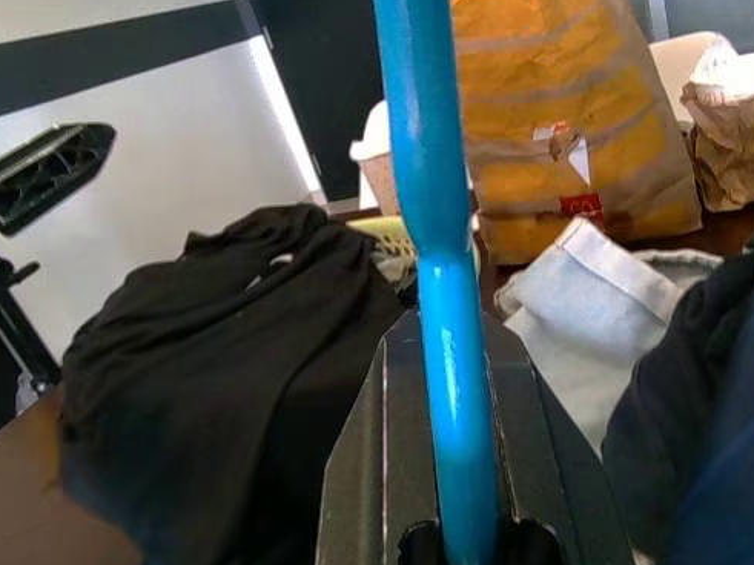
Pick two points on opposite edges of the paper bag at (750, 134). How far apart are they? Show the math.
Actual size ≈ 9.1 cm
Opposite edges: (749, 97), (753, 200)
Size in the image = sqrt((753 - 749)^2 + (200 - 97)^2) = 103 px
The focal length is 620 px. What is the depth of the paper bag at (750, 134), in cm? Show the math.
Distance from the camera = focal length * actual size / size in the image = 620 * 9.1 / 103 = 54.8 cm
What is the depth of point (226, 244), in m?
0.460
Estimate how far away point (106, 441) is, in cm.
33.2
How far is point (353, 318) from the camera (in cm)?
39.3
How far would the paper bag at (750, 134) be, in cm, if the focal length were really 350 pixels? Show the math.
Distance from the camera = focal length * actual size / size in the image = 350 * 9.1 / 103 = 30.9 cm
